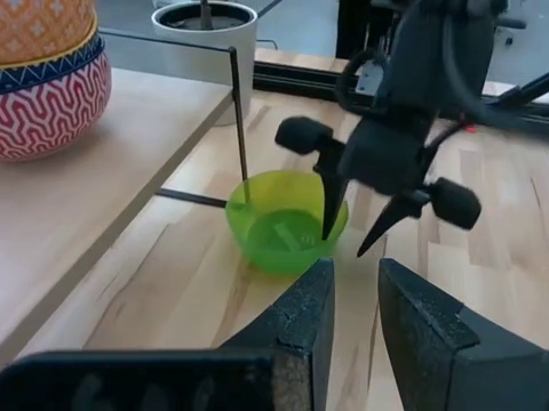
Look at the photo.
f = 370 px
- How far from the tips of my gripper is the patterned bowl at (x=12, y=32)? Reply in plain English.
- The straight-line distance between the gripper tips and the patterned bowl at (x=12, y=32) is 19.6 centimetres.
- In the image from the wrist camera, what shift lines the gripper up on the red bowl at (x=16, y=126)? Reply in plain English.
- Depth aside, aligning with the red bowl at (x=16, y=126) needs a move of 17.2 centimetres left and 3.1 centimetres up.
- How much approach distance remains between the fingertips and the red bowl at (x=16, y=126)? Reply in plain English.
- In the gripper's forward direction, the gap from the tips to the red bowl at (x=16, y=126) measures 9.9 centimetres.
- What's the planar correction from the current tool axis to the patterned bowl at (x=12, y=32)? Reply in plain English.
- To line the gripper up with the patterned bowl at (x=12, y=32) in its own frame, it should move 15.6 centimetres left and 7.5 centimetres up.
